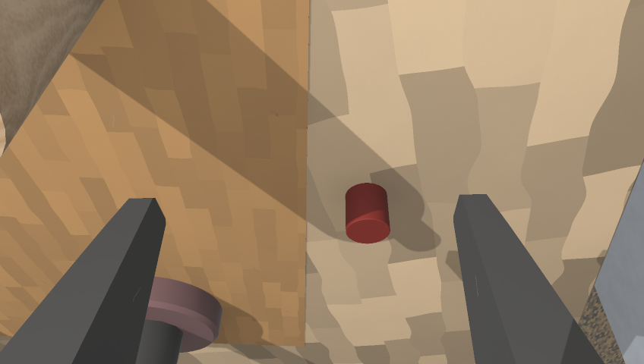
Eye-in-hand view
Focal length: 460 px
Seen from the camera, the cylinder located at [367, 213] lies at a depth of 21.5 centimeters.
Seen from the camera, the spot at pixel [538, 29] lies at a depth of 16.2 centimeters.
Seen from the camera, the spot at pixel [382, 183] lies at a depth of 22.8 centimeters.
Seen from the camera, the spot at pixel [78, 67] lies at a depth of 17.8 centimeters.
